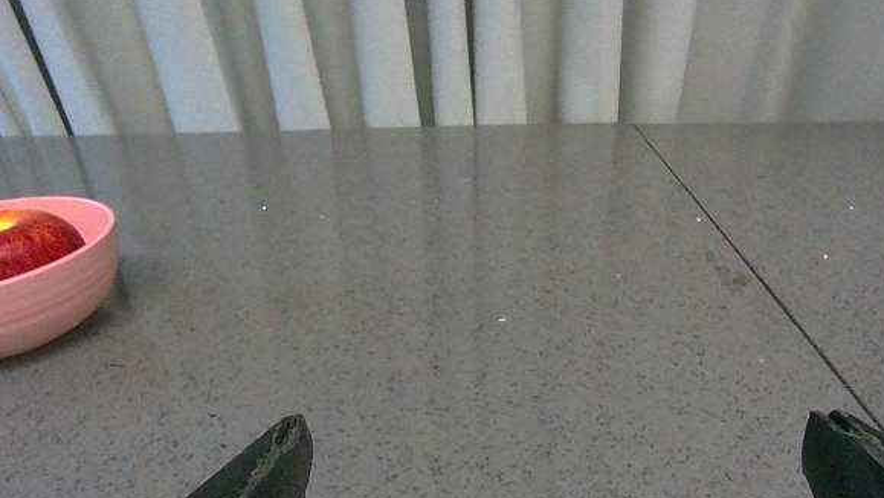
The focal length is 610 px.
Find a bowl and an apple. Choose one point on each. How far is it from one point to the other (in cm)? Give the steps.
Bowl: at (52, 298), depth ≈ 29.9 cm
Apple: at (35, 237), depth ≈ 31.4 cm
Difference in the image plane ≈ 3.7 cm
Depth difference = 31.4 − 29.9 = 1.5 cm
Total distance = √(difference in the image plane² + depth difference²) = √(3.7² + 1.5²) = 4.0 cm
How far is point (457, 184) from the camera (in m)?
0.547
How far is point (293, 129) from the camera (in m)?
0.712
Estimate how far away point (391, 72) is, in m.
0.685
